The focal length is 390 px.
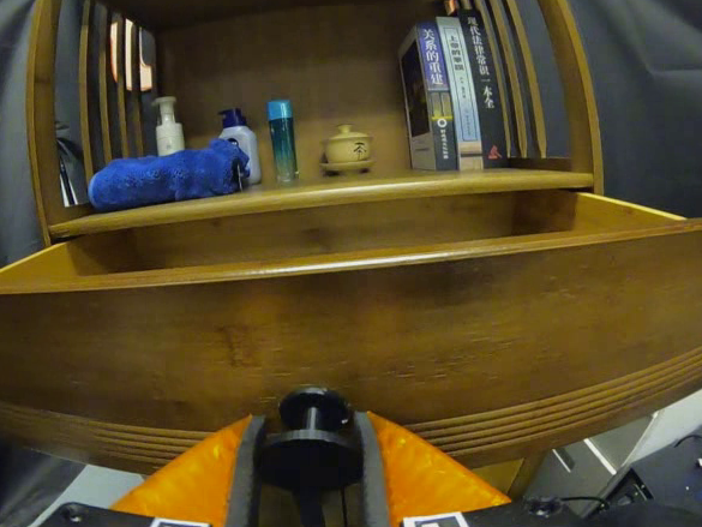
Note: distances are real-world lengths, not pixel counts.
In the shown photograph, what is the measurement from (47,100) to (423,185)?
41.1 cm

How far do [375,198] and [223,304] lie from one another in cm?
21.6

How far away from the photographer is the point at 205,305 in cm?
14.7

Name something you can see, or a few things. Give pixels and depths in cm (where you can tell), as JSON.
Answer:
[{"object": "wooden drawer", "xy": [323, 331], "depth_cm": 15.2}, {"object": "small lidded pot", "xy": [348, 149], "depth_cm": 59.0}, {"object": "folded blue towel", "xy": [169, 178], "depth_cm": 38.7}, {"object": "white pump bottle", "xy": [166, 127], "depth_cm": 56.3}, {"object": "blue-capped bottle", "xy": [240, 142]}]

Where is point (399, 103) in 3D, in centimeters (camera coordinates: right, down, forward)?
(9.3, -33.0, 65.7)

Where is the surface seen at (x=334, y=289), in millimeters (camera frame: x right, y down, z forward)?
(-6, 11, 147)

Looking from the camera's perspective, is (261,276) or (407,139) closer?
(261,276)

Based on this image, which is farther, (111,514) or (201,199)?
(201,199)

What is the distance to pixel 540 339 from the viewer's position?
0.522 feet

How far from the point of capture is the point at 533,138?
0.438 m

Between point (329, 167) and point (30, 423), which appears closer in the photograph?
point (30, 423)

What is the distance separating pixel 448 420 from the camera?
169 mm

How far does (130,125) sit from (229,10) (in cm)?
31.4

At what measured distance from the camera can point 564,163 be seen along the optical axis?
377 mm

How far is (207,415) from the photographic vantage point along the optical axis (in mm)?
164

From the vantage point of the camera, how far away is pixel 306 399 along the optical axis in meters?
0.151

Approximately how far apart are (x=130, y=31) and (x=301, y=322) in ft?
2.175

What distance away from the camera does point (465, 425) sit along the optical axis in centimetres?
17.0
